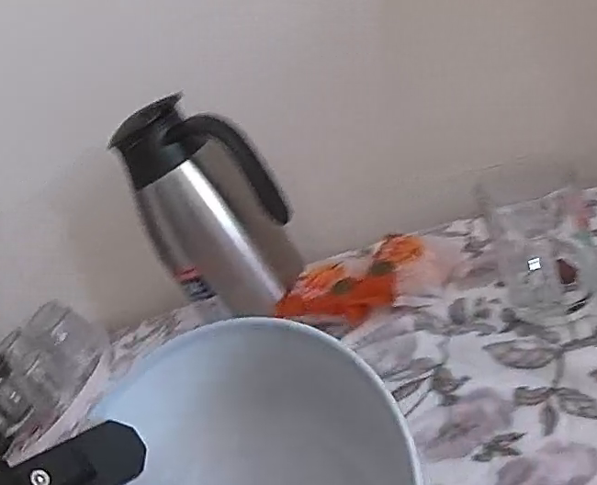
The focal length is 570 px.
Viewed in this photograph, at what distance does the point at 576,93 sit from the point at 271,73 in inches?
12.68

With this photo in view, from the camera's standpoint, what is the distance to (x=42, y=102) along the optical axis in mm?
702

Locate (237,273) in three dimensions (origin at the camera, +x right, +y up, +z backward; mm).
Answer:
(-61, -29, -566)

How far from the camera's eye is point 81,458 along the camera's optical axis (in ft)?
0.452

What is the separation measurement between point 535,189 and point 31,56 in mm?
639

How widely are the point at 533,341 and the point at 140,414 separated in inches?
12.97

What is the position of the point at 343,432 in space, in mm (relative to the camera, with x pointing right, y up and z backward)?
(11, -48, -137)

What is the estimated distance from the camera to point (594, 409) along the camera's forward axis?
0.325 m

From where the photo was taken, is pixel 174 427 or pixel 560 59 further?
pixel 560 59

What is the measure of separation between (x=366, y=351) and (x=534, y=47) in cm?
35.1

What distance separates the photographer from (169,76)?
64.4cm

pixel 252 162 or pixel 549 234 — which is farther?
pixel 252 162

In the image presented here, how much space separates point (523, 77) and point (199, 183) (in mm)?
339

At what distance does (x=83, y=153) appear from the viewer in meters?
0.727

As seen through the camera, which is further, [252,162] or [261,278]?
[261,278]

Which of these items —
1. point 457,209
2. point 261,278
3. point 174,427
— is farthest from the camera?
point 457,209

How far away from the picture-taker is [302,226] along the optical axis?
696mm

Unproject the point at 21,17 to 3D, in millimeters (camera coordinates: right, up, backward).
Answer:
(-368, 316, -646)

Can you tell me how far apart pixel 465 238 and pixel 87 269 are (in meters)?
0.558

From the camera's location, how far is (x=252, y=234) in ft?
1.865

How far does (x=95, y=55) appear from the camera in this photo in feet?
2.139

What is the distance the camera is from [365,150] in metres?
0.628

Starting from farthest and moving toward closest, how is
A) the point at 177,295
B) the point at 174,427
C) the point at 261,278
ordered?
the point at 177,295
the point at 261,278
the point at 174,427
